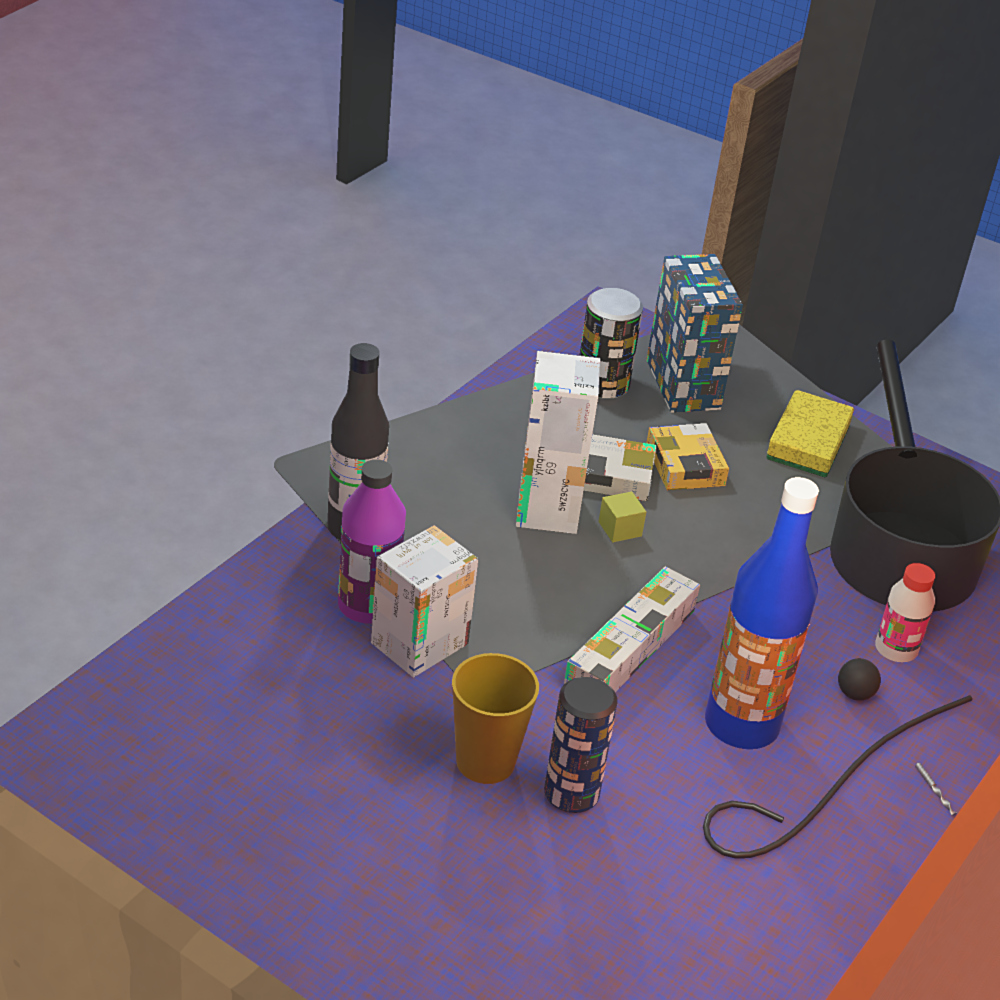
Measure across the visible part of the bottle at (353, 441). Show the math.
Actual span ≈ 5.8 cm
Edges: (331, 440), (387, 443)
Span in the image = sqrt((387 - 331)^2 + (443 - 440)^2) = 56 px
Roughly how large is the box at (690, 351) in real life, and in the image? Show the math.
Actual span ≈ 18.9 cm
Edges: (680, 411), (708, 254)
Span in the image = sqrt((708 - 680)^2 + (411 - 254)^2) = 159 px
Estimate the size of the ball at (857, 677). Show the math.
Actual span ≈ 4.2 cm
Edges: (844, 664), (874, 694)
Span in the image = sqrt((874 - 844)^2 + (694 - 664)^2) = 42 px
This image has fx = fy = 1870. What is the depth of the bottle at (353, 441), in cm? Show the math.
Distance = focal length * actual span / span in the image = 1870 * 5.8 / 56 = 193.7 cm
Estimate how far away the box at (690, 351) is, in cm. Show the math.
Distance = focal length * actual span / span in the image = 1870 * 18.9 / 159 = 222.3 cm
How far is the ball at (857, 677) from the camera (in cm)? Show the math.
Distance = focal length * actual span / span in the image = 1870 * 4.2 / 42 = 187.0 cm
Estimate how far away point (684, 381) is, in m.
2.217
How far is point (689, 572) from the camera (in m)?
2.024
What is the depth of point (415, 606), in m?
1.806
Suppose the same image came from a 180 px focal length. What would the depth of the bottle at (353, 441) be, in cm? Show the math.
Distance = focal length * actual span / span in the image = 180 * 5.8 / 56 = 18.6 cm
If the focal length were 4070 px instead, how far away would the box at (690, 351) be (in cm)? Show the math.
Distance = focal length * actual span / span in the image = 4070 * 18.9 / 159 = 483.8 cm
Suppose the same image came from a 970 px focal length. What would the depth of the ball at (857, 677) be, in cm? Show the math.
Distance = focal length * actual span / span in the image = 970 * 4.2 / 42 = 97.0 cm
